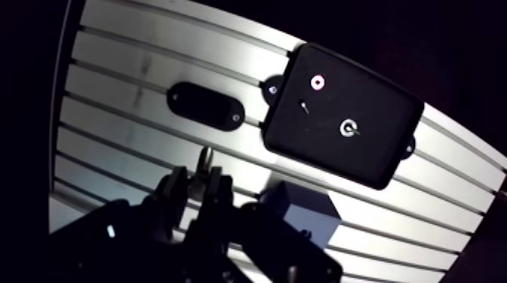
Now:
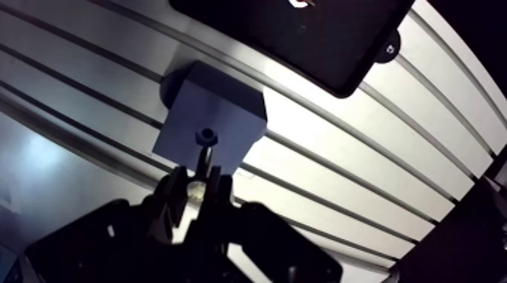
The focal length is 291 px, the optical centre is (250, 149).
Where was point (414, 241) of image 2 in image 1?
[444, 271]
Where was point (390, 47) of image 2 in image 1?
[409, 147]
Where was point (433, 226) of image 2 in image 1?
[456, 256]
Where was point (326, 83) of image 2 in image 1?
[370, 181]
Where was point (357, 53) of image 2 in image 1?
[388, 156]
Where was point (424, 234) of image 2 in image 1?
[450, 264]
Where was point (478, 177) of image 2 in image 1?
[485, 211]
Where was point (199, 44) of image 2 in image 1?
[283, 168]
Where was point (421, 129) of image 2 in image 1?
[437, 193]
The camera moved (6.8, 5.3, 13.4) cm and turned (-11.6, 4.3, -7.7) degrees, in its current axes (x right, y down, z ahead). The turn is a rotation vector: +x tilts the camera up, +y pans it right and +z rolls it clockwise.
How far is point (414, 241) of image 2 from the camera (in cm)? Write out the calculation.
Same point in image 1: (444, 271)
Lens distortion: too large to triangulate
Depth: about 42.5 cm
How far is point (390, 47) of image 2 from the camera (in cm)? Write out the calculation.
Same point in image 1: (409, 147)
Lens distortion: too large to triangulate
Depth: about 25.3 cm
